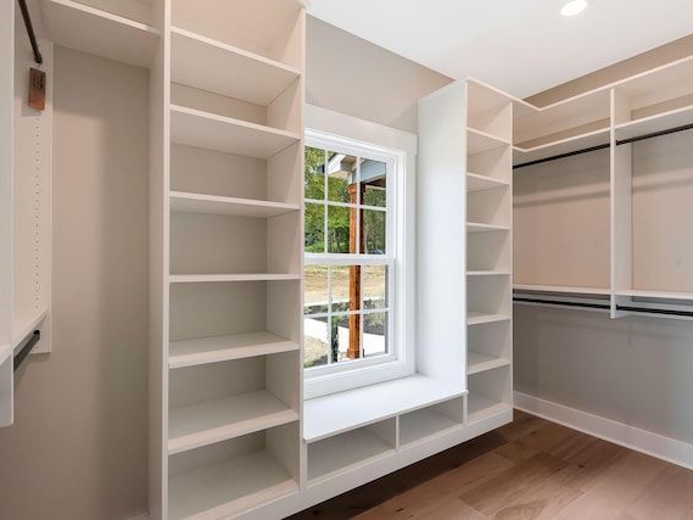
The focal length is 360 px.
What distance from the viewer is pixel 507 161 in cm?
256

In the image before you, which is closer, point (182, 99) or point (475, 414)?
point (182, 99)

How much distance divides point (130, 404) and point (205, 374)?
1.09 feet

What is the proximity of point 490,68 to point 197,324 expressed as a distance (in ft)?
8.89

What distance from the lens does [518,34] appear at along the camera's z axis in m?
2.34

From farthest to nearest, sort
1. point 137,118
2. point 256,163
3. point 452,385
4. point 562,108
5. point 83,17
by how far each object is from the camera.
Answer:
1. point 562,108
2. point 452,385
3. point 256,163
4. point 137,118
5. point 83,17

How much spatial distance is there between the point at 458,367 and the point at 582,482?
0.93 metres

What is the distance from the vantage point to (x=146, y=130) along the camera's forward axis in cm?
162

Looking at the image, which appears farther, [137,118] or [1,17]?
[137,118]

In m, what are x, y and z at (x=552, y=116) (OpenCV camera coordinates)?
(1.63, -1.14, 2.91)

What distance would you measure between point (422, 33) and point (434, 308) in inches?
70.6

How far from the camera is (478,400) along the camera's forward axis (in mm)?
2619

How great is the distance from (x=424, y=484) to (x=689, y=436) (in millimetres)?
1750

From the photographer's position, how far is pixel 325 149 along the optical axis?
2.29 meters

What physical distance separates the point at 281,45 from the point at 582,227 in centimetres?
254

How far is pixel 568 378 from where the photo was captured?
9.63ft

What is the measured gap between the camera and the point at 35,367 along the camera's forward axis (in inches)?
55.3

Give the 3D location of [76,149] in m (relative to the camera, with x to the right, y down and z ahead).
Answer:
(-1.14, -0.47, 1.47)

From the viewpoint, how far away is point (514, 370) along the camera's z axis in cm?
327

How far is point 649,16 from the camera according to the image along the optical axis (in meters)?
2.20

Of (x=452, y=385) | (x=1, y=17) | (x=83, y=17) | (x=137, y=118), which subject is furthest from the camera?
(x=452, y=385)

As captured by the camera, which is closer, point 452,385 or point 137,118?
point 137,118

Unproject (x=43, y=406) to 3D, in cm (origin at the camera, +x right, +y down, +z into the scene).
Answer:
(-123, 59, 142)
